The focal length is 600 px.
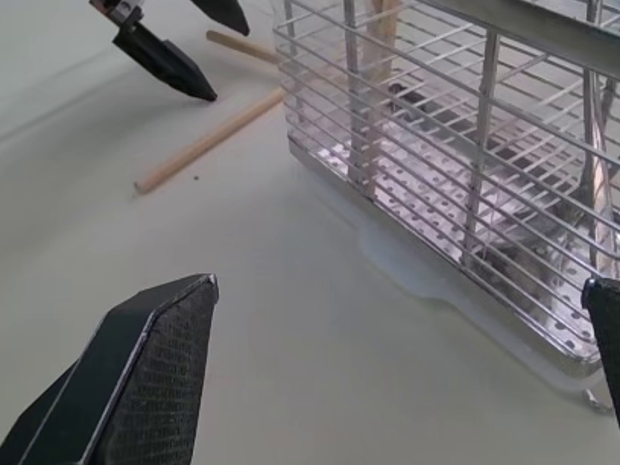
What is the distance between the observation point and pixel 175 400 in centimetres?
7.9

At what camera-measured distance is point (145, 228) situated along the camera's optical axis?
33.0cm

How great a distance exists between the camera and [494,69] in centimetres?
18.7

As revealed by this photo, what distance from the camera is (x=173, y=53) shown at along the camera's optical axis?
1.359 ft

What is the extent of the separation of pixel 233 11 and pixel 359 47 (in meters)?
0.23

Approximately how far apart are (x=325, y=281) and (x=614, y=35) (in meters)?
0.17

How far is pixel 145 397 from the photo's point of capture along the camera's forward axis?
0.07 m

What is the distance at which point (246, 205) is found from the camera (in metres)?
0.34

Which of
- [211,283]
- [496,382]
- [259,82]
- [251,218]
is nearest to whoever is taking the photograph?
[211,283]

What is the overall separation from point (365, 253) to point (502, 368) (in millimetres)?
90

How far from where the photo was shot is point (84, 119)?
421mm

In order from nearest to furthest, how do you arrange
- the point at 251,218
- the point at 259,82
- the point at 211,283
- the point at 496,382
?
the point at 211,283, the point at 496,382, the point at 251,218, the point at 259,82

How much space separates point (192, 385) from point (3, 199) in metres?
0.32

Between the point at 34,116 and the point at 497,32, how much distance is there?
14.13 inches

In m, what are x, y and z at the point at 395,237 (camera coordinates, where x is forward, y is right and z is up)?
(0.307, 0.044, -0.003)

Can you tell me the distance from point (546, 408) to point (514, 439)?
0.066 feet

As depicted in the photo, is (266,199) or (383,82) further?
(266,199)

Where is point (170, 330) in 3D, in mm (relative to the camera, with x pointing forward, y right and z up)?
(79, -18, -13)

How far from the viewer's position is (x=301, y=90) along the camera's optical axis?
318mm

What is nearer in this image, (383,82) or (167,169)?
(383,82)

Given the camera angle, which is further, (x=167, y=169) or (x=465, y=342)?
(x=167, y=169)

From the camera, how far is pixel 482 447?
220 millimetres

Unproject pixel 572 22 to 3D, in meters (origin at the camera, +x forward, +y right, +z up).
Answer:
(0.152, 0.066, 0.053)
